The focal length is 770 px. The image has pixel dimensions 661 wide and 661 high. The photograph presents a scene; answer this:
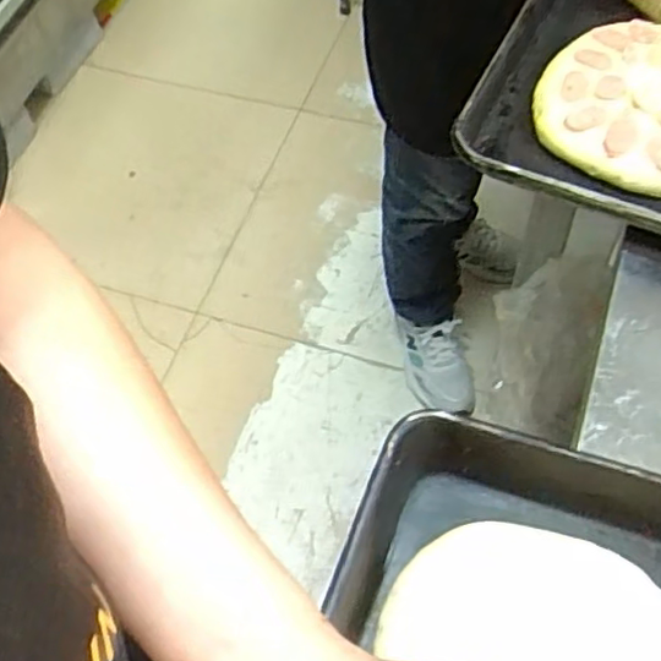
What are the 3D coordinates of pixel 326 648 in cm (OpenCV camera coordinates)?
(-0.1, 10.7, 25.6)

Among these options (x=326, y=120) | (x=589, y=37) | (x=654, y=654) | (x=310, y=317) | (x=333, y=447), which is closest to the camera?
(x=654, y=654)

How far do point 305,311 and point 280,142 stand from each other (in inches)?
18.54

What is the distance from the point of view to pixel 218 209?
1723 mm

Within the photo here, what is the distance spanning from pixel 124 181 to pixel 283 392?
659mm

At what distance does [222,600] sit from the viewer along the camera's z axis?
0.832 feet

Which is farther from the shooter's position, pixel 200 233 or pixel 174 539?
pixel 200 233

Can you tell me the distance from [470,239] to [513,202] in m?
0.127

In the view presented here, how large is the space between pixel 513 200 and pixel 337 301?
15.57 inches

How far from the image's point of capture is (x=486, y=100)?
556 mm

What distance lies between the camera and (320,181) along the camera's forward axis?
171.3 cm

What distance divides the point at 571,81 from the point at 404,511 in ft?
1.094

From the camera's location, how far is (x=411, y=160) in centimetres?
105.5

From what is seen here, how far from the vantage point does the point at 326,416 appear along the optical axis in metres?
1.435

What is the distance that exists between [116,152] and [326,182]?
0.523 metres

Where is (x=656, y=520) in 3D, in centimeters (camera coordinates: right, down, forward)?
(16.8, 9.8, 39.2)

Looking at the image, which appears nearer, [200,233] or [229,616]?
[229,616]

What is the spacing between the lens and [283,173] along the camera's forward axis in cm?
174.1

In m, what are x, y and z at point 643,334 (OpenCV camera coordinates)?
(0.192, 0.003, 0.469)

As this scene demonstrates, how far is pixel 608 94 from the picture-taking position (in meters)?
0.543

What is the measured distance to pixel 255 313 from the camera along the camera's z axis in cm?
156.2

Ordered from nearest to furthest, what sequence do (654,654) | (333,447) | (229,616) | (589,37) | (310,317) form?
1. (229,616)
2. (654,654)
3. (589,37)
4. (333,447)
5. (310,317)

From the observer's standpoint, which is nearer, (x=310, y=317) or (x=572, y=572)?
(x=572, y=572)
